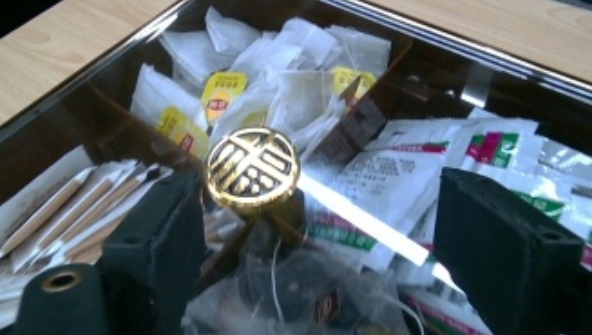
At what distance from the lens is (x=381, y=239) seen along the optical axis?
5.98 inches

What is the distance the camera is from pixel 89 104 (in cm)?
20.7

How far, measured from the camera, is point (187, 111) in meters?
0.201

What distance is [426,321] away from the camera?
0.132 metres

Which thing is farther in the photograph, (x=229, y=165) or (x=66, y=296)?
(x=229, y=165)

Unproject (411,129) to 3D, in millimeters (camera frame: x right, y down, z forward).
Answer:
(61, -20, 208)

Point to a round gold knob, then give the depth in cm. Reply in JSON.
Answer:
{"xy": [252, 165], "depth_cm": 13.5}

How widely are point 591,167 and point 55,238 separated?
0.786 feet

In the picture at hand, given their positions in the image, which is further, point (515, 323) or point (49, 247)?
point (49, 247)

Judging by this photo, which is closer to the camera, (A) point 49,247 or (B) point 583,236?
(B) point 583,236

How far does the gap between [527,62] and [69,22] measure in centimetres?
34.6

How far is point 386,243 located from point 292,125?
0.246 ft

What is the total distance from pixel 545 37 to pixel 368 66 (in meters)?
0.151

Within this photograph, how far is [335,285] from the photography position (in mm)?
136

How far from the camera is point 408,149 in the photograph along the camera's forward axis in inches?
7.39

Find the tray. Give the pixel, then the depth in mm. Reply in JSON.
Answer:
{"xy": [527, 66], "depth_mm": 180}

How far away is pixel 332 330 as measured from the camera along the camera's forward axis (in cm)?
13.0

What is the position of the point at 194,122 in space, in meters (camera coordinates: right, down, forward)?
(-0.052, -0.023, 0.200)

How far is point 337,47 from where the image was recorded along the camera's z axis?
0.716 ft
